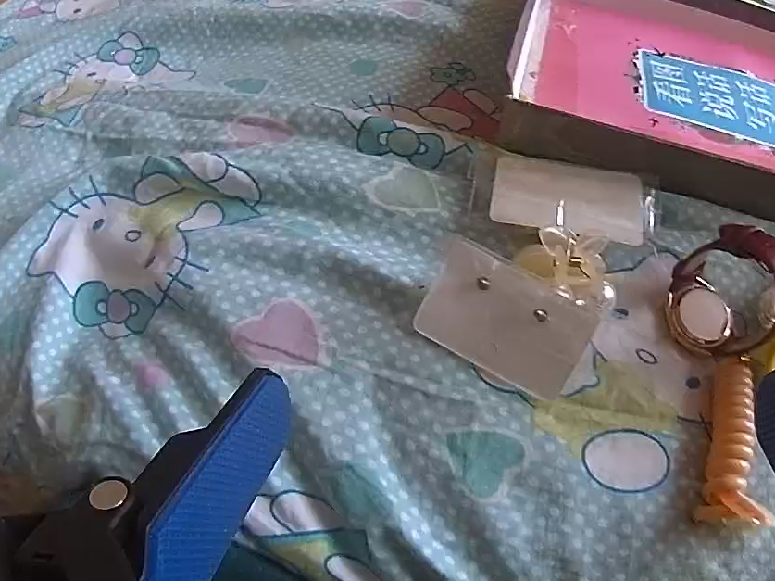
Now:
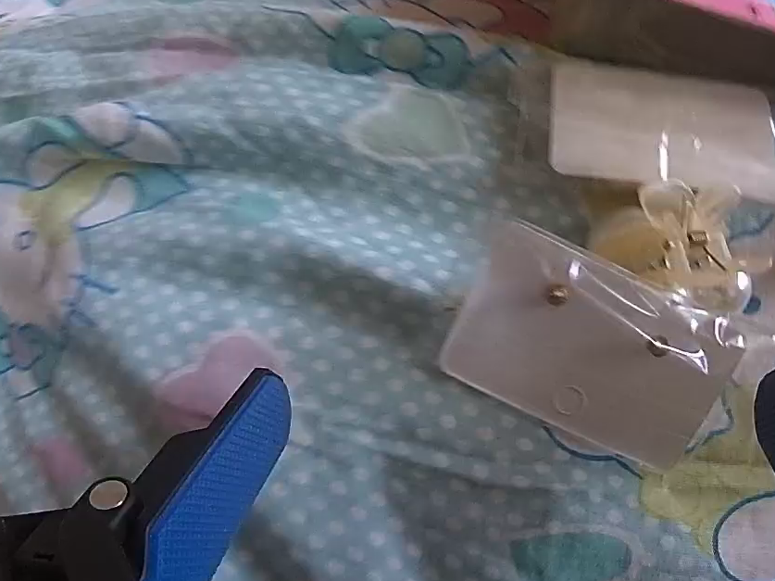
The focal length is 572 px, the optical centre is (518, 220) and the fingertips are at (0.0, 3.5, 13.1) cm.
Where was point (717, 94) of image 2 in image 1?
[605, 178]
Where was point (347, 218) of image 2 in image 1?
[362, 240]
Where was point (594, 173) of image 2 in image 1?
[516, 222]
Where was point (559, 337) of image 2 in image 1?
[484, 310]
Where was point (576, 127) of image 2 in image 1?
[507, 194]
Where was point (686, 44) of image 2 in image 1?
[587, 146]
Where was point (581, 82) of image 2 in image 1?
[513, 168]
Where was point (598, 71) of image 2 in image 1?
[526, 161]
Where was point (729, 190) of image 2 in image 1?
[601, 236]
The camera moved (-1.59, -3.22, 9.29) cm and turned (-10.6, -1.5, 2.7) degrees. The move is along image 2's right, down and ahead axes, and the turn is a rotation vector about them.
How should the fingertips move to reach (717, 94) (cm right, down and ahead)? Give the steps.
In image 1: (605, 178)
Lens distortion: too large to triangulate
Estimated depth ≈ 16.6 cm
Right of the camera ≈ 6.1 cm
Down from the camera ≈ -3.9 cm
From the fingertips = (right, down, depth) − fingertips = (6.1, -3.9, 16.6) − (0.0, 3.5, 13.1) = (6.1, -7.4, 3.5) cm
Between the fingers? no
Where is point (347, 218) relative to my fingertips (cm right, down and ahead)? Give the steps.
In image 1: (362, 240)
Lens distortion: small
With the camera's turn undone = (362, 240) rotated by (10.6, 1.5, -2.7) degrees = (375, 141)
Parallax in y = 141 − 218 = -77 px
Pixels from centre = 141 − 220 = -79 px
Depth = (focal length × move down − pixels from centre × move ahead) ÷ parallax = (572 × (-3.22) − (-79) × 9.29) ÷ (-77) = (-1841.84 − (-733.91)) ÷ (-77) = -1107.93 ÷ (-77) = 14.4 cm
Right of the camera = (x − centre x) × depth ÷ focal length = (347 − 518) × 14.4 ÷ 572 = -4.3 cm
Down from the camera = (y − centre y) × depth ÷ focal length = (218 − 220) × 14.4 ÷ 572 = -0.1 cm
From the fingertips = (right, down, depth) − fingertips = (-4.3, -0.1, 14.4) − (0.0, 3.5, 13.1) = (-4.3, -3.6, 1.3) cm
Between the fingers? no
